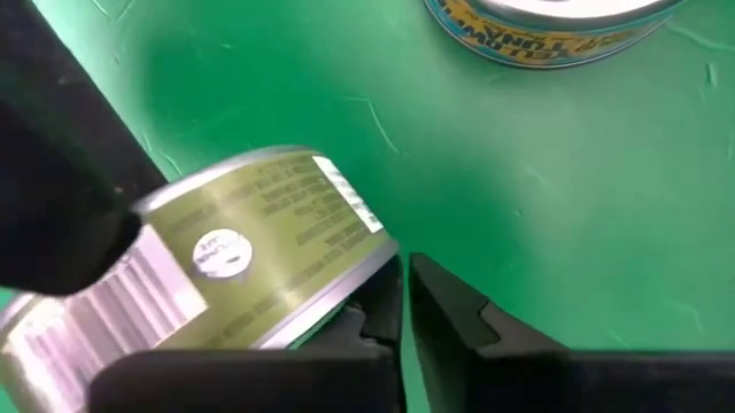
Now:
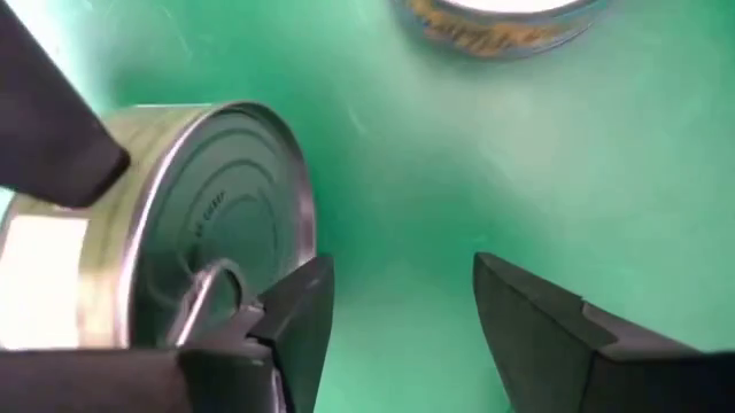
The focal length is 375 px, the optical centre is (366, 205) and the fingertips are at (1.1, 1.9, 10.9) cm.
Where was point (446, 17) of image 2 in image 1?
[489, 25]
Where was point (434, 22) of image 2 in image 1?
[475, 29]
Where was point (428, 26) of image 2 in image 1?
[468, 33]
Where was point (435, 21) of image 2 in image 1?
[477, 28]
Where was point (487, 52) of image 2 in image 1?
[531, 62]
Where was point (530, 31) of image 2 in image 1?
[586, 41]
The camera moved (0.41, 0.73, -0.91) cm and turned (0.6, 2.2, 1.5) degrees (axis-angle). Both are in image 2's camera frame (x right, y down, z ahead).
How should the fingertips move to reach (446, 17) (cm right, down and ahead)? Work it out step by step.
Same point in image 1: (489, 25)
Lens distortion: small
Without the rotation = (489, 25) rotated by (-0.6, -2.2, -1.5) degrees = (468, 29)
Parallax in x = 468 − 446 = 22 px
Pixels from centre = 468 − 366 = 102 px
Depth = (focal length × move right − pixels from centre × move ahead) / parallax = (375 × 0.41 − 102 × (-0.91)) / 22 = (153.75 − (-92.82)) / 22 = 246.57 / 22 = 11.2 cm
Right of the camera = (x − centre x) × depth / focal length = (446 − 366) × 11.2 / 375 = 2.4 cm
Down from the camera = (y − centre y) × depth / focal length = (17 − 205) × 11.2 / 375 = -5.6 cm
Offset = (right, down, depth) − fingertips = (2.4, -5.6, 11.2) − (1.1, 1.9, 10.9) = (1.3, -7.5, 0.3) cm
Between the fingers? no
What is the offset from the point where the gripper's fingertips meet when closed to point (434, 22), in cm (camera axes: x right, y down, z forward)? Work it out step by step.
Same point in image 1: (475, 29)
Lens distortion: small
Without the rotation = (475, 29) rotated by (-0.6, -2.2, -1.5) degrees = (455, 33)
Parallax in x = 455 − 434 = 21 px
Pixels from centre = 455 − 366 = 89 px
Depth = (focal length × move right − pixels from centre × move ahead) / parallax = (375 × 0.41 − 89 × (-0.91)) / 21 = (153.75 − (-80.99)) / 21 = 234.74 / 21 = 11.2 cm
Right of the camera = (x − centre x) × depth / focal length = (434 − 366) × 11.2 / 375 = 2.0 cm
Down from the camera = (y − centre y) × depth / focal length = (22 − 205) × 11.2 / 375 = -5.5 cm
Offset = (right, down, depth) − fingertips = (2.0, -5.5, 11.2) − (1.1, 1.9, 10.9) = (0.9, -7.4, 0.3) cm
Between the fingers? no
